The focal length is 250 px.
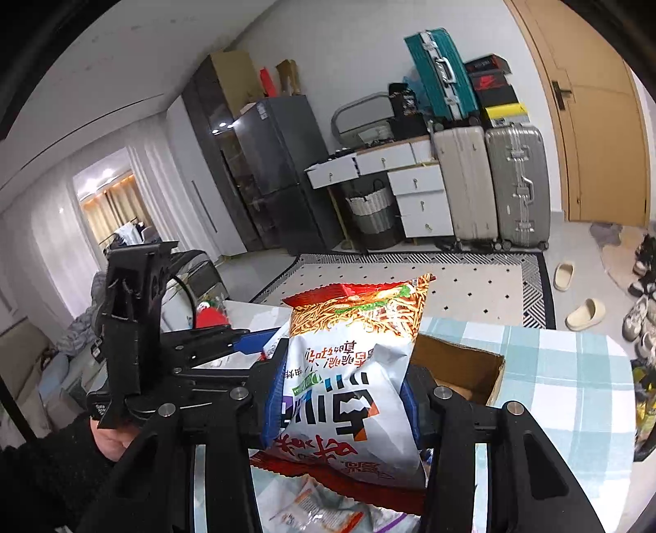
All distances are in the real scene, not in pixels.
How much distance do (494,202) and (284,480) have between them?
1777mm

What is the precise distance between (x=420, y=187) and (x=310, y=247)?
125.8cm

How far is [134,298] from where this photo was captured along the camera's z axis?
9.9cm

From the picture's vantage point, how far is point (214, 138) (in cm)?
225.0

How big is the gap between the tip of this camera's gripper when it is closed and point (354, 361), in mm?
40

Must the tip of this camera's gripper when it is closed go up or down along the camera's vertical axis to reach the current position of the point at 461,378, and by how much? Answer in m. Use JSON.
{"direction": "down", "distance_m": 0.110}

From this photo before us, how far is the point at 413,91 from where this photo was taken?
132.1 cm

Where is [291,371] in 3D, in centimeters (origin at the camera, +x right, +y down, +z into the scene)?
(-2.0, 3.6, 9.9)

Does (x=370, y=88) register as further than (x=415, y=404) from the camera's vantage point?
Yes

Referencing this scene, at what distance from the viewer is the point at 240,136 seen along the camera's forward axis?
2043mm

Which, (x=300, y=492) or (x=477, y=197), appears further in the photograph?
(x=477, y=197)

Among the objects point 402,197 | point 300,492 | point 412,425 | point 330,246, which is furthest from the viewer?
point 330,246

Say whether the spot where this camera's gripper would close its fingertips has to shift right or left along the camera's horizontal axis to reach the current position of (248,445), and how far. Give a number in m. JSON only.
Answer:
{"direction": "left", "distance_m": 0.029}

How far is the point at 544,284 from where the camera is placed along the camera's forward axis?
44.36 inches

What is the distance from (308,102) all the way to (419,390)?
260.1 cm

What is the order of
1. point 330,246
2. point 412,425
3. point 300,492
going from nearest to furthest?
point 412,425 < point 300,492 < point 330,246

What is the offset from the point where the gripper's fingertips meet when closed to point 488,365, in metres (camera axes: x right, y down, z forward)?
(0.209, 0.079, 0.167)

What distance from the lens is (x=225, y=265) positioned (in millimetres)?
3312

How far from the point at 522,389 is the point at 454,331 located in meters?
0.199

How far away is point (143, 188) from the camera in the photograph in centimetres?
258.7

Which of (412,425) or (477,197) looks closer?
(412,425)

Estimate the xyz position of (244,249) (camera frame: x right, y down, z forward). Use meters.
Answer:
(-1.265, -0.453, 3.184)

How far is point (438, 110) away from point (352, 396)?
69.60 inches

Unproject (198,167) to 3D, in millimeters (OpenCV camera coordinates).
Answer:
(-1829, -1499, 2633)

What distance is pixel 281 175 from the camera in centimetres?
211.8

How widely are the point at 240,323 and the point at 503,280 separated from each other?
1.470 metres

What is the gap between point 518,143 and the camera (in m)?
1.053
